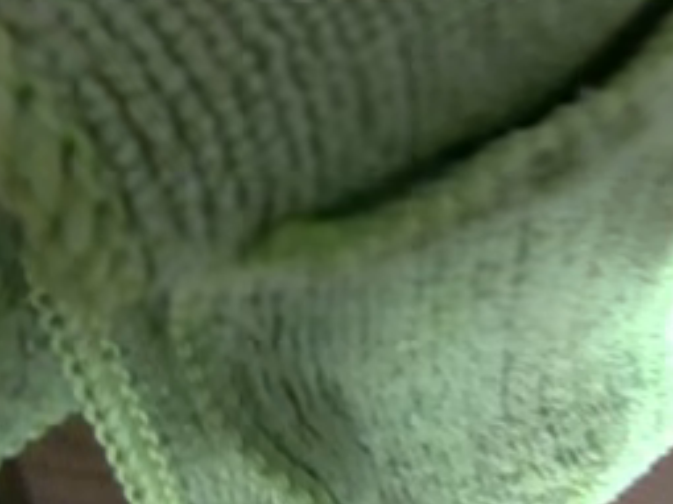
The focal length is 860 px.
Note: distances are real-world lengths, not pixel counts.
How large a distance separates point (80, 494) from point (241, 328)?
0.146 feet

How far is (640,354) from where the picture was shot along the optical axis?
0.132 m

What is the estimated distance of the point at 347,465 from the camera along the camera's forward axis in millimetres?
93

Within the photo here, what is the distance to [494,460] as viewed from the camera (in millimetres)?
117

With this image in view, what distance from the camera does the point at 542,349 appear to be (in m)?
0.114

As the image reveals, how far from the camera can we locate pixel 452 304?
0.096 m

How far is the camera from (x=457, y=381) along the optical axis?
0.349ft

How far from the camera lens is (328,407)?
0.092 metres

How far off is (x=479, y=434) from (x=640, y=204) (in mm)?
37

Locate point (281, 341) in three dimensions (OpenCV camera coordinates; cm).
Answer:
(-0.5, 0.9, 8.4)

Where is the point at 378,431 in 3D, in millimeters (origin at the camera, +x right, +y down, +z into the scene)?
(5, 21, 99)

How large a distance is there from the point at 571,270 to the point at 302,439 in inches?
1.58

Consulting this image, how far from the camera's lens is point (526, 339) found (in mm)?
110

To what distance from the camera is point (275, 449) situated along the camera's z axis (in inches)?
3.34

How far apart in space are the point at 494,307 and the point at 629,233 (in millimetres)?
20

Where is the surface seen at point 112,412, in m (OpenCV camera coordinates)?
(-0.020, 0.015, 0.078)
